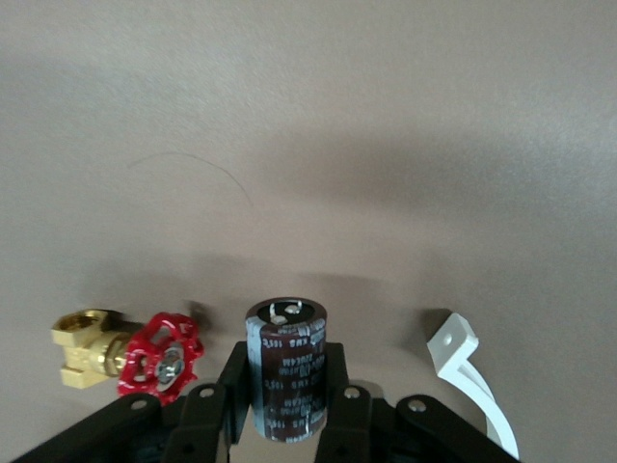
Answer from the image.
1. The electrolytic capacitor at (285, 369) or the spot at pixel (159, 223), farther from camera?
spot at pixel (159, 223)
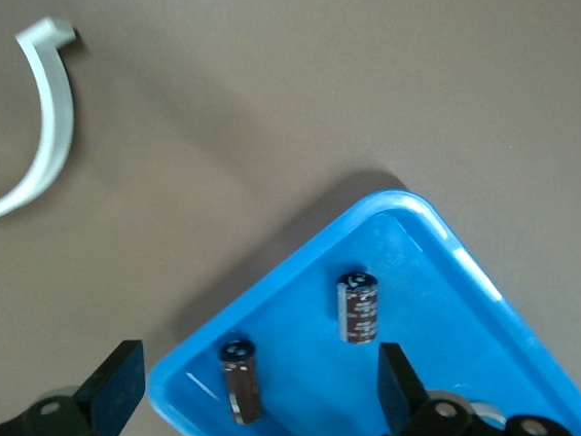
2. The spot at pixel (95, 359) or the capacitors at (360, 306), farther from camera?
spot at pixel (95, 359)
